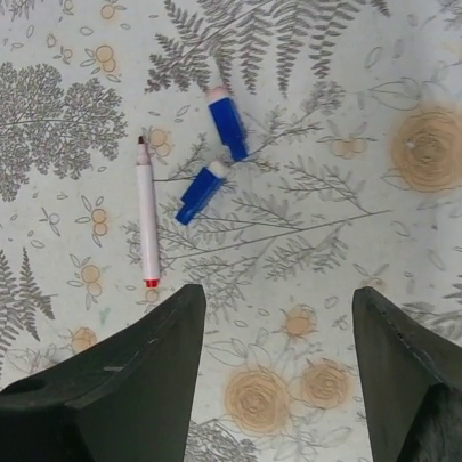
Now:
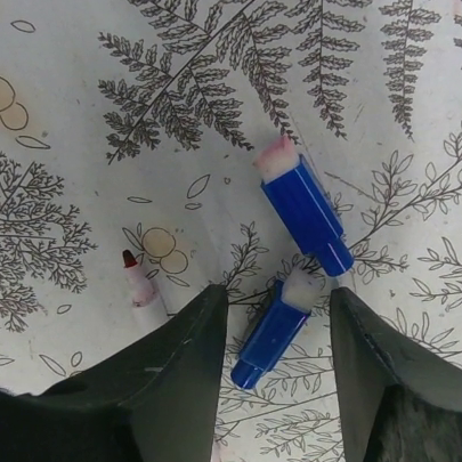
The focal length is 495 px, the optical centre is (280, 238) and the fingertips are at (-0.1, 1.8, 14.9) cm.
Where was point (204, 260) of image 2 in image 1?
[177, 151]
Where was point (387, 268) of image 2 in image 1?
[268, 169]
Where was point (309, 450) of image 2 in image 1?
[211, 286]
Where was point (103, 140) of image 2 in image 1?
[145, 82]
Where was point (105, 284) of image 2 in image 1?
[126, 157]
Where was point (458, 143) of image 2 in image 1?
[307, 105]
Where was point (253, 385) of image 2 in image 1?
[186, 224]
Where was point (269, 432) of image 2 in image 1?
[191, 269]
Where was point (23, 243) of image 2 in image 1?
[93, 129]
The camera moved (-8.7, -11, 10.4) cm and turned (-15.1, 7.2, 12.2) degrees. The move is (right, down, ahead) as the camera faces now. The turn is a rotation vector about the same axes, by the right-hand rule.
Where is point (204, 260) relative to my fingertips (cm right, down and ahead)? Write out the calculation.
Match in image 1: (177, 151)
Lens distortion: small
Corrected for the turn = (177, 151) rotated by (15.1, -7.2, -12.2) degrees = (65, 36)
Shift in y = 36 - 260 = -224 px
Pixels from centre = 36 - 238 = -202 px
Depth = (focal length · move down - pixels from centre · move ahead) / shift = (495 · (-11) - (-202) · 10.4) / (-224) = (-5445 - (-2100.8)) / (-224) = -3344.2 / (-224) = 14.9 cm
Right of the camera = (x - centre x) · depth / focal length = (204 - 280) · 14.9 / 495 = -2.3 cm
Down from the camera = (y - centre y) · depth / focal length = (260 - 238) · 14.9 / 495 = 0.7 cm
Offset = (right, down, depth) - fingertips = (-2.3, 0.7, 14.9) - (-0.1, 1.8, 14.9) = (-2.2, -1.1, 0.0) cm
Would the fingertips close on that exact spot? maybe
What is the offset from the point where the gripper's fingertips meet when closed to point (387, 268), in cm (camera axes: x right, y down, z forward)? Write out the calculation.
Match in image 1: (268, 169)
Lens distortion: small
Corrected for the turn = (268, 169) rotated by (15.1, -7.2, -12.2) degrees = (172, 38)
Shift in y = 38 - 268 = -230 px
Pixels from centre = 38 - 238 = -200 px
Depth = (focal length · move down - pixels from centre · move ahead) / shift = (495 · (-11) - (-200) · 10.4) / (-230) = (-5445 - (-2080)) / (-230) = -3365 / (-230) = 14.6 cm
Right of the camera = (x - centre x) · depth / focal length = (387 - 280) · 14.6 / 495 = 3.2 cm
Down from the camera = (y - centre y) · depth / focal length = (268 - 238) · 14.6 / 495 = 0.9 cm
Offset = (right, down, depth) - fingertips = (3.2, 0.9, 14.6) - (-0.1, 1.8, 14.9) = (3.3, -0.9, -0.3) cm
Would the fingertips close on that exact spot? maybe
